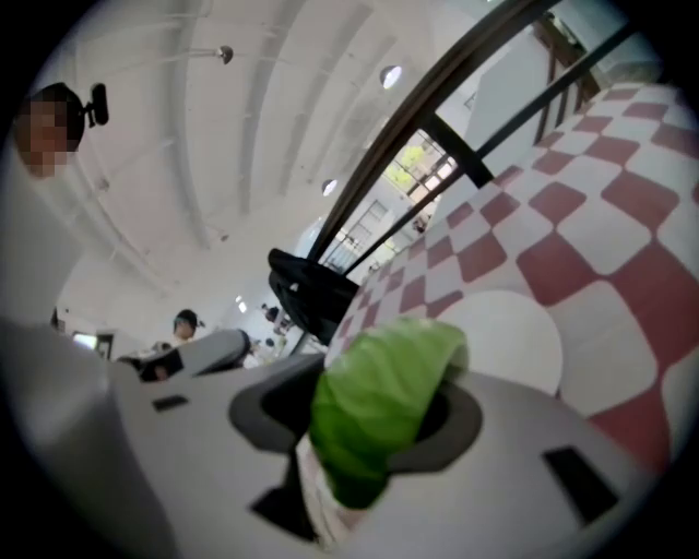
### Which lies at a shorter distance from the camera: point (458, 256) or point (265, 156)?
point (458, 256)

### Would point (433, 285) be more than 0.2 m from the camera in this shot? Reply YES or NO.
YES

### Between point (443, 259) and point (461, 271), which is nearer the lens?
point (461, 271)

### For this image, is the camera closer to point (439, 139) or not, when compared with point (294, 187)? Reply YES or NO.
YES

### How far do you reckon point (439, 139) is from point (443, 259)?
0.33 m

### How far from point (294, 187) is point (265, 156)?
1.75 m

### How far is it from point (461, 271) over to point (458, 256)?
0.04 m

